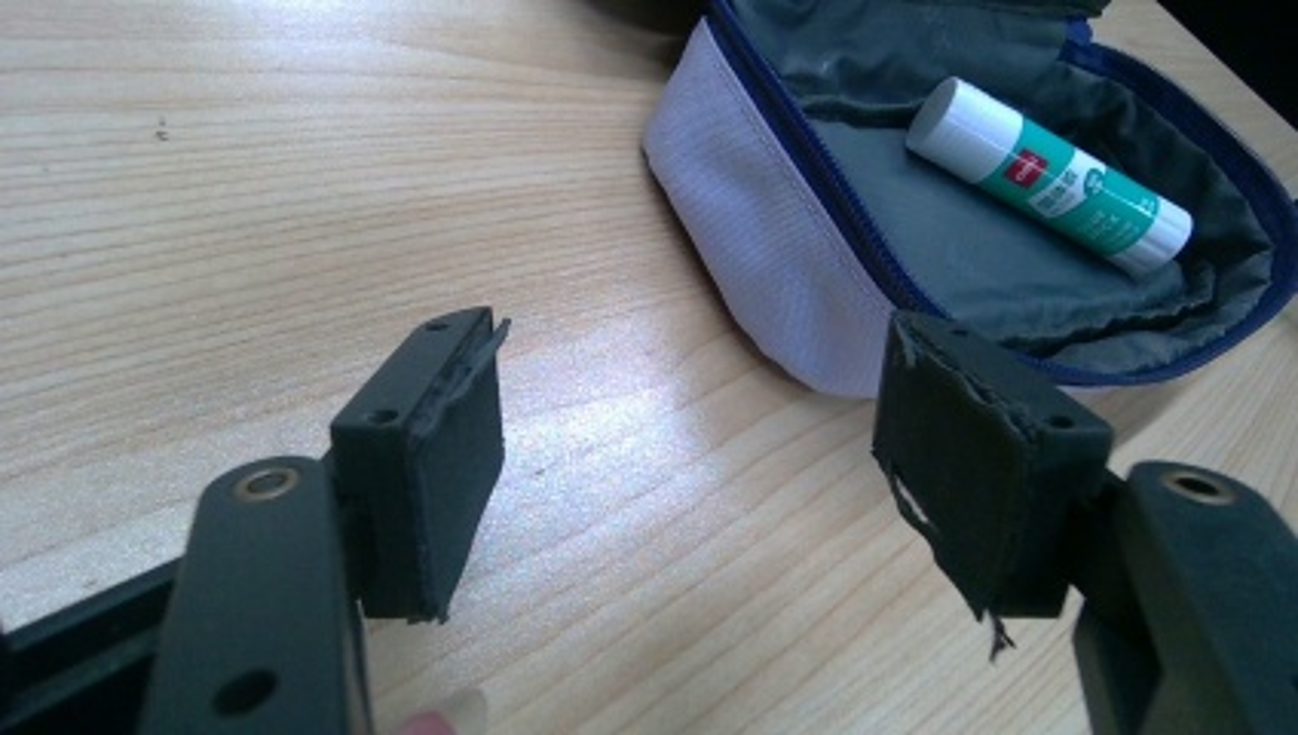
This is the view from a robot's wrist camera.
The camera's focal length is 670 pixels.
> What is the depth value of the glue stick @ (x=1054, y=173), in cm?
Approx. 21.5 centimeters.
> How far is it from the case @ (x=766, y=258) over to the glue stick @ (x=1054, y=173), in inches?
Approx. 5.2 inches.
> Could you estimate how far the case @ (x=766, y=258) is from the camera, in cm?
Approx. 14.7 centimeters.
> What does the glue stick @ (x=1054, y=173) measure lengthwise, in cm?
Approx. 10.1 centimeters.
